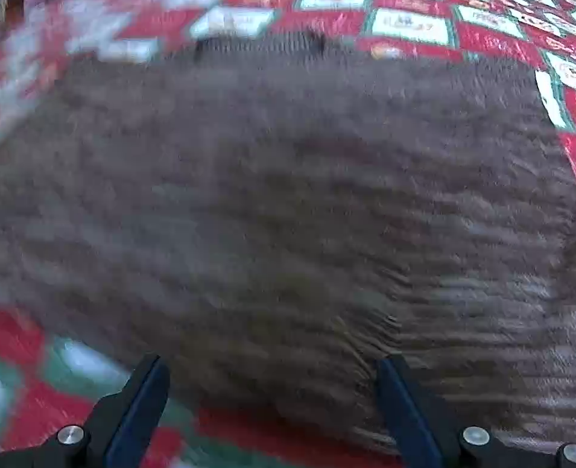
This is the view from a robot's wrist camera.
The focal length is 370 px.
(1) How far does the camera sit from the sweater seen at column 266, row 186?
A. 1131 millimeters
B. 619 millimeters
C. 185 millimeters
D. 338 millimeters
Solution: C. 185 millimeters
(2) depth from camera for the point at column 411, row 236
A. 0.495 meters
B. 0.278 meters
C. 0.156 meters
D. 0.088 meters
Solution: C. 0.156 meters
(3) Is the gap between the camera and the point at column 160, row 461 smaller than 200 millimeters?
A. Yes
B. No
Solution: A. Yes
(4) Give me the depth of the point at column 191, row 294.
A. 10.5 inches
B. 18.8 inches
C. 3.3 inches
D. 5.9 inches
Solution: D. 5.9 inches
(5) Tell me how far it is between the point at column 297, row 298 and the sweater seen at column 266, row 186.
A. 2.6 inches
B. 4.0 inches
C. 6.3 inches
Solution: A. 2.6 inches
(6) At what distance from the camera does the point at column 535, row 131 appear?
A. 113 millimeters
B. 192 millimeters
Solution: B. 192 millimeters
